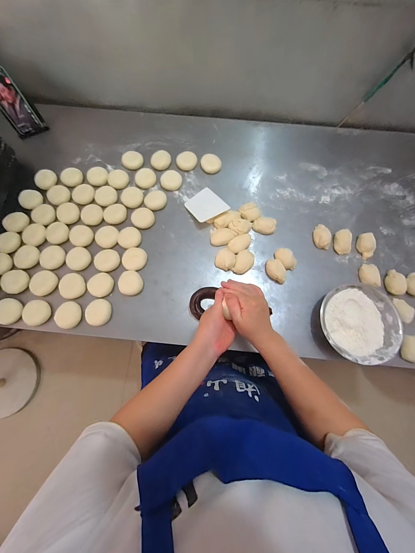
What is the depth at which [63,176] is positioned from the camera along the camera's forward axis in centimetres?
68.6

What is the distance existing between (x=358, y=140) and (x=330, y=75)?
8.98 inches

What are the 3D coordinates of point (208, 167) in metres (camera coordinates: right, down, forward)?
(0.004, -0.355, 0.713)

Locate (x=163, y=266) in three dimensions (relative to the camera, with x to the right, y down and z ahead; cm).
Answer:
(-12.5, -2.9, 63.1)

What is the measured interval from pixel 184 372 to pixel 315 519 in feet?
0.787

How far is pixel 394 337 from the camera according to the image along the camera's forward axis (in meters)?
0.531

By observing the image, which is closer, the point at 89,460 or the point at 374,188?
the point at 89,460

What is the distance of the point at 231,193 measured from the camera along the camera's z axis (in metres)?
0.699

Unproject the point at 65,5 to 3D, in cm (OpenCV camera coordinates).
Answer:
(-38.8, -74.0, 60.1)

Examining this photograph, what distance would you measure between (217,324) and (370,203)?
645mm

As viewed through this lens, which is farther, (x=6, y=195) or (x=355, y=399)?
(x=355, y=399)

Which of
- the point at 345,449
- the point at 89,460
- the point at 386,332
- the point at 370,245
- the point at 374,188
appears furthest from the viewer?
the point at 374,188

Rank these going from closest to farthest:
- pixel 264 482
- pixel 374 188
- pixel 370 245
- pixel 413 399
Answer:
1. pixel 264 482
2. pixel 370 245
3. pixel 374 188
4. pixel 413 399

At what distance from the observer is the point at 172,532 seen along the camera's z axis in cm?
17.5

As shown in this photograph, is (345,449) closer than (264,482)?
No

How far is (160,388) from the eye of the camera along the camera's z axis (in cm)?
36.9

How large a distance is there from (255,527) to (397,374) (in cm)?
150.7

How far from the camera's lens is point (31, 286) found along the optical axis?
1.945 feet

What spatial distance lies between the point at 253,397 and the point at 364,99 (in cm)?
95.4

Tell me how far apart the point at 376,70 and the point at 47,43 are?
38.01 inches

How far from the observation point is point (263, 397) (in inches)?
17.85

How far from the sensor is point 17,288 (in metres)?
0.587

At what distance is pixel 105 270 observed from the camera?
602mm
